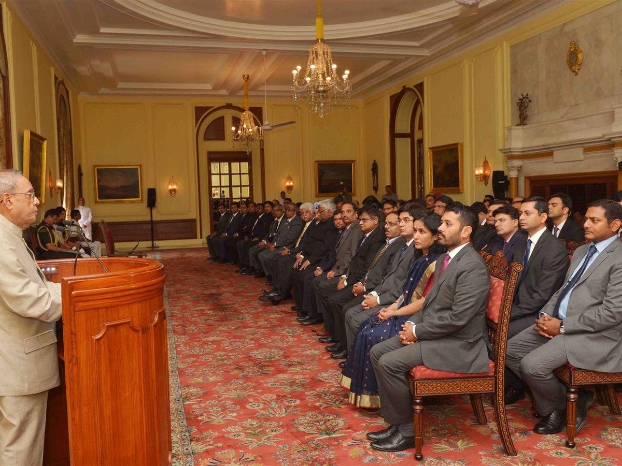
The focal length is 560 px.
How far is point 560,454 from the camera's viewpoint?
338 centimetres

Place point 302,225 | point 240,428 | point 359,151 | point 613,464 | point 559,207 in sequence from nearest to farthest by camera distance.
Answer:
point 613,464, point 240,428, point 559,207, point 302,225, point 359,151

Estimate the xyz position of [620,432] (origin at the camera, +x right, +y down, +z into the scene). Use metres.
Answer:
(2.01, 1.30, 3.68)

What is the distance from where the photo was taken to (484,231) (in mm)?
7087

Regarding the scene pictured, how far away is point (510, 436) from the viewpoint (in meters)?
3.52

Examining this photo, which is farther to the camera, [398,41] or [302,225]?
[398,41]

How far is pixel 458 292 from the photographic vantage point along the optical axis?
345 cm

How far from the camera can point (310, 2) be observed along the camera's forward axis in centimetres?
1010

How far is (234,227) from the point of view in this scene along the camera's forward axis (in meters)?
13.1

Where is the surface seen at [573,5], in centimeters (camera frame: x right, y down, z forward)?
(437, -379, 939)

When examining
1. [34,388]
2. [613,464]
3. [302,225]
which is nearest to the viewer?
[34,388]

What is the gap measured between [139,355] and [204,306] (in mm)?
5791

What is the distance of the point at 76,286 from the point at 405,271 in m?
3.12

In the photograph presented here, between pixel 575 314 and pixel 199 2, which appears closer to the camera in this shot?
pixel 575 314

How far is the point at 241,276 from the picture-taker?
431 inches

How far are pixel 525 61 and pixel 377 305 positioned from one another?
303 inches

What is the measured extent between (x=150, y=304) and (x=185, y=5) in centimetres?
884

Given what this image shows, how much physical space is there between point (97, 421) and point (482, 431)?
255 cm

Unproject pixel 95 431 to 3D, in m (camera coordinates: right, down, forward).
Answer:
(-0.92, 0.85, 2.35)

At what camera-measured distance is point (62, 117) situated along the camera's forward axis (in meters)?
13.1

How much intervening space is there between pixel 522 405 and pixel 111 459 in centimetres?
307

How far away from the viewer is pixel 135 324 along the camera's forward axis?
2.40 metres

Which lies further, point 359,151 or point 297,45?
point 359,151
